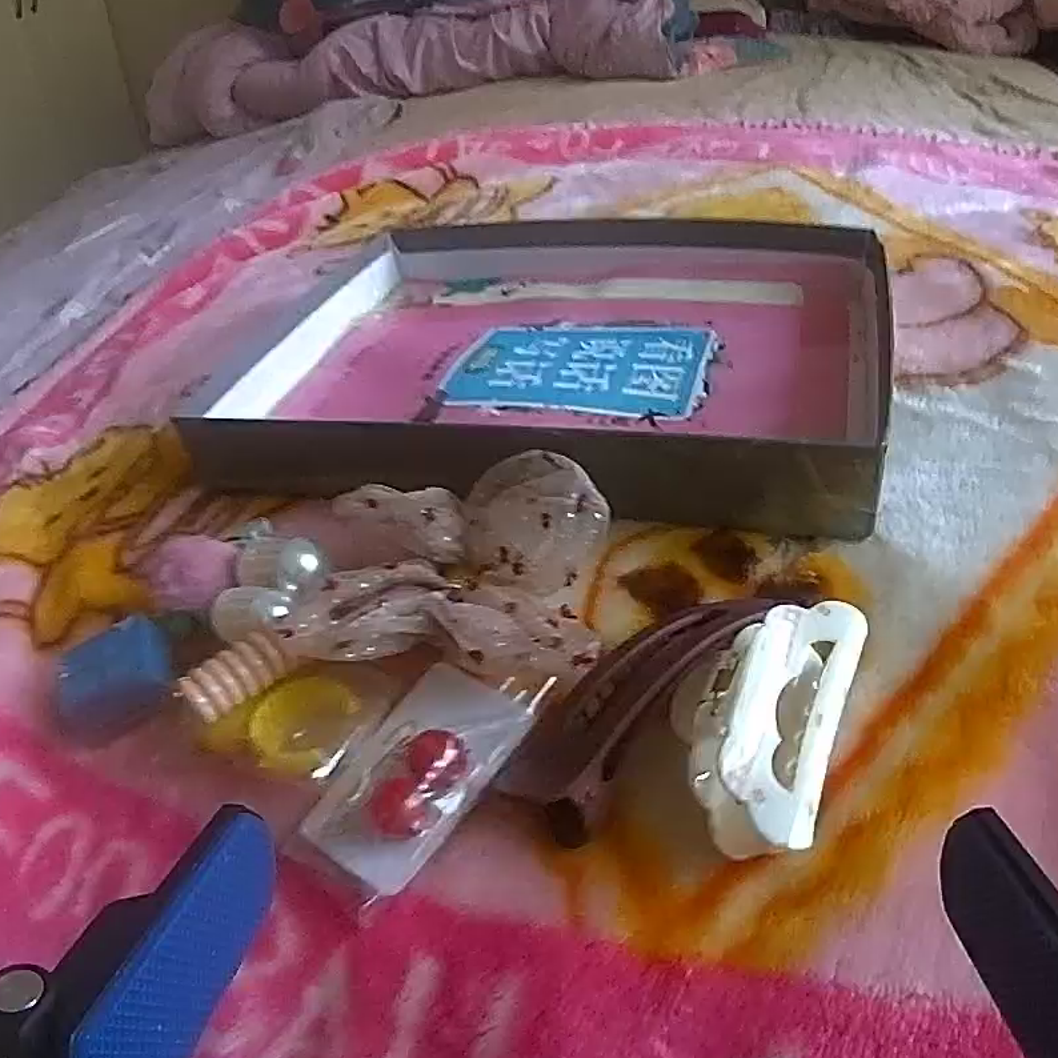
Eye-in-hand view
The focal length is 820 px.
Please work out how wide the white clip at pixel x=761, y=720 is. (in m) The white clip at pixel x=761, y=720 is roughly 0.045 m across.
Need the white clip at pixel x=761, y=720's length. (in m) Judging from the image, the white clip at pixel x=761, y=720 is about 0.069 m long.
